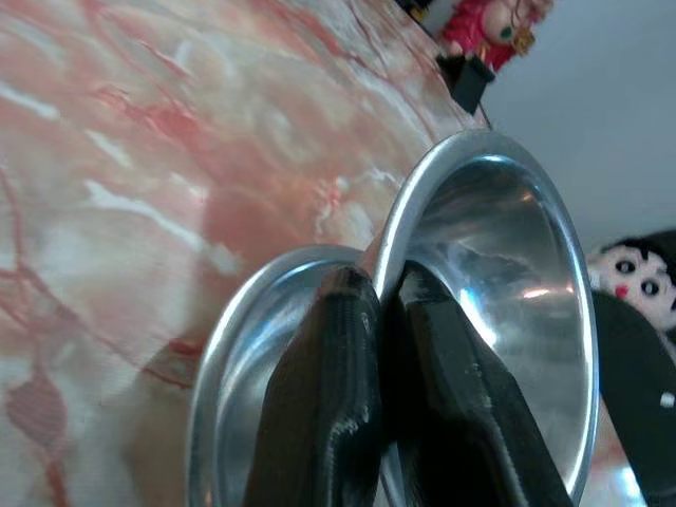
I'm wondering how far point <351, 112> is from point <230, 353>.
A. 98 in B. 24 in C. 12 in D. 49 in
C.
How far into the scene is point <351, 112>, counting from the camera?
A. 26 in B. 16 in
B.
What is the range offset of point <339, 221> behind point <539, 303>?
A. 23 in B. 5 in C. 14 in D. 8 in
B.
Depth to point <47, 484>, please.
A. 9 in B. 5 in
B.
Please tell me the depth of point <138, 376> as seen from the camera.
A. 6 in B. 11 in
A.
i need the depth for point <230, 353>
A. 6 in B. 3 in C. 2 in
A.
